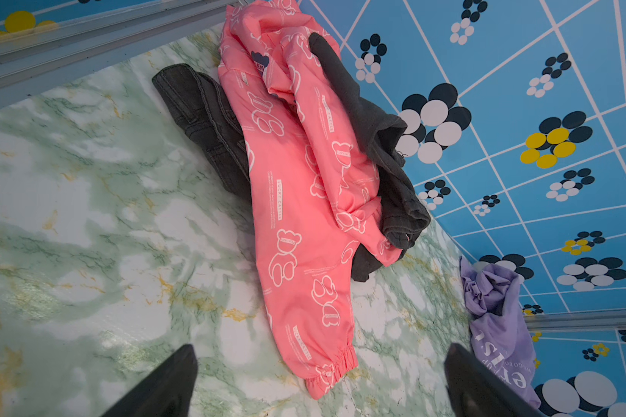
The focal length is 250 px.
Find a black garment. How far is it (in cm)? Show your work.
Location: (194, 97)
Opposite edges: (194, 142), (236, 118)
Span in the image = √((236 - 194)² + (142 - 118)²) = 48 px
True span ≈ 5.7 cm
Depth = focal length × true span / span in the image = 250 × 5.7 / 48 = 29.7 cm
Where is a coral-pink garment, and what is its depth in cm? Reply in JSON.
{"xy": [315, 180], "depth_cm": 30.1}
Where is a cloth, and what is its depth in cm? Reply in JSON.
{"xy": [502, 344], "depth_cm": 59.3}
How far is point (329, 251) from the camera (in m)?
0.328
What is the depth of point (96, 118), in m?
0.253
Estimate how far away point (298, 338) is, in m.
0.292
